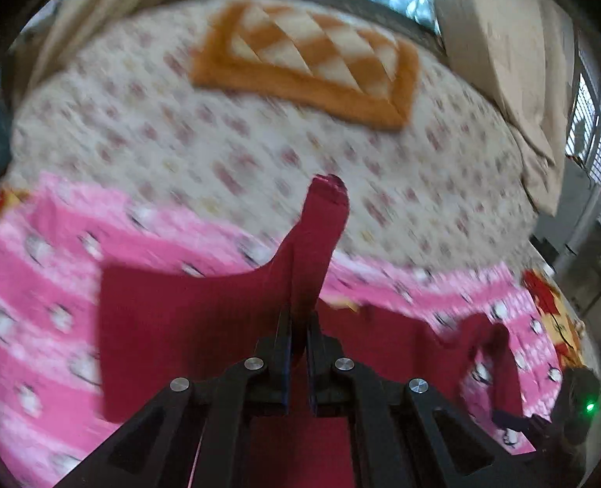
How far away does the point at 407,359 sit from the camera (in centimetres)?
27.9

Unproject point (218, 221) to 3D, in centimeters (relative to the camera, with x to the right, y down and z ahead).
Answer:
(-11.8, -3.3, 33.4)

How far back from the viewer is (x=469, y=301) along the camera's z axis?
43.2 cm

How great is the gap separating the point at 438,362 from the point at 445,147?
421mm

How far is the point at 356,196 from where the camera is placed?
1.325 ft

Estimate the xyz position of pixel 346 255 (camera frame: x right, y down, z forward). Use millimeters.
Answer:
(73, 18, 374)

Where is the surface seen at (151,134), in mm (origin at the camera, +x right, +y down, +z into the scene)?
(-251, -189, 318)

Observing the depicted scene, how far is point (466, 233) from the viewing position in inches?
18.60

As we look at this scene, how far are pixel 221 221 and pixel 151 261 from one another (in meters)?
0.126

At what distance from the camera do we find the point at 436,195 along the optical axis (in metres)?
0.457

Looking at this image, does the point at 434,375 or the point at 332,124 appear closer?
the point at 434,375

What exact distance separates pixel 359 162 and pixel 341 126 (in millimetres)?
74

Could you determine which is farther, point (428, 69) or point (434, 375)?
point (428, 69)

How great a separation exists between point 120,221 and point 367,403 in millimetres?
380

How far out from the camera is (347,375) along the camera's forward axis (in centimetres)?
7.0

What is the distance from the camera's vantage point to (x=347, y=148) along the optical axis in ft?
1.288

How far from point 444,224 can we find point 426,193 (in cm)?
8.0

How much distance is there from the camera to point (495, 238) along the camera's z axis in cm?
49.0

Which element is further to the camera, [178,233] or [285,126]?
[285,126]

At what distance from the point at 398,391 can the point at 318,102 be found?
394 millimetres

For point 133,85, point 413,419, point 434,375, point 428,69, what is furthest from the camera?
point 428,69

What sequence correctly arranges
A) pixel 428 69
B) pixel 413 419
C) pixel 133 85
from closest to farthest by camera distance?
pixel 413 419 → pixel 133 85 → pixel 428 69

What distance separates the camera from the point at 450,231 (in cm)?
45.8
